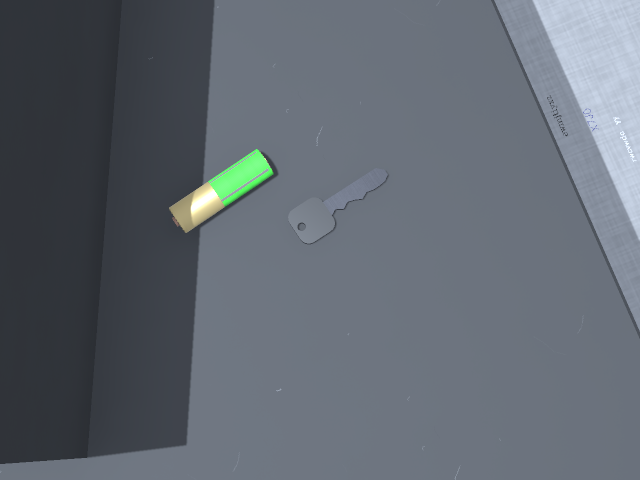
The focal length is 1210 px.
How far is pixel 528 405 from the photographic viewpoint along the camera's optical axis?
21.88 inches

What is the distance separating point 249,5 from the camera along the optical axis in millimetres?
588

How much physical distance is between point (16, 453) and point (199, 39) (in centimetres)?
23.9

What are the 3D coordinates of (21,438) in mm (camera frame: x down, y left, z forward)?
(71, 107, 434)

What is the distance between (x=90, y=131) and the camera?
529 millimetres

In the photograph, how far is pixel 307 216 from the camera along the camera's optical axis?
56.8 cm

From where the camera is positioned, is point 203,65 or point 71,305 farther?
point 203,65

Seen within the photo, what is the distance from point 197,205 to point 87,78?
7.9 centimetres

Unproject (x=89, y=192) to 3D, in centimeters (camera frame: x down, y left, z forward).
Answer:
(-2.1, 10.2, 53.3)

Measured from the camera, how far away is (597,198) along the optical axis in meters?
1.48

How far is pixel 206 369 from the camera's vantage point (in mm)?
560

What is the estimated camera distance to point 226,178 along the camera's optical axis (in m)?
0.56

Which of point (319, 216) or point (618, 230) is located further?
point (618, 230)

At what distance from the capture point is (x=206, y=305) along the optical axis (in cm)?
56.4

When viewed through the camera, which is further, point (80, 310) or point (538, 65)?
point (538, 65)

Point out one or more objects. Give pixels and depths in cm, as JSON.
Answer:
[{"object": "battery", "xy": [221, 191], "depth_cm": 55.9}]

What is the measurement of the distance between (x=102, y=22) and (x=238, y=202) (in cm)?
10.4

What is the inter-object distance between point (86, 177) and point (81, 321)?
0.06m
